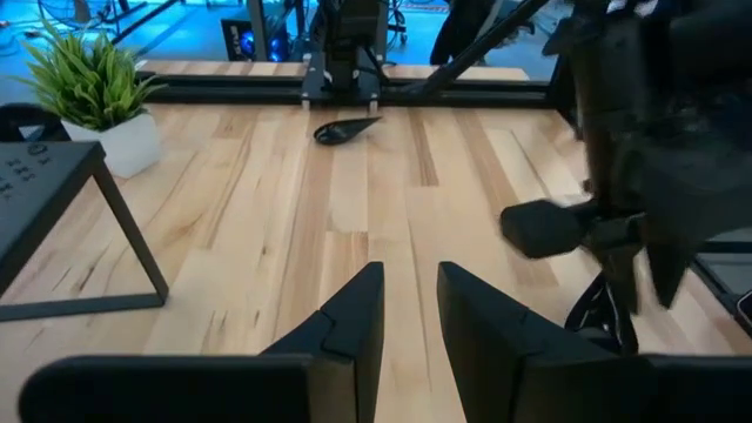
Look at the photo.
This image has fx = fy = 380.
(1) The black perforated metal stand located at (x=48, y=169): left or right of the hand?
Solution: left
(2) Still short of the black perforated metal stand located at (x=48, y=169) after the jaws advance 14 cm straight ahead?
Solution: No
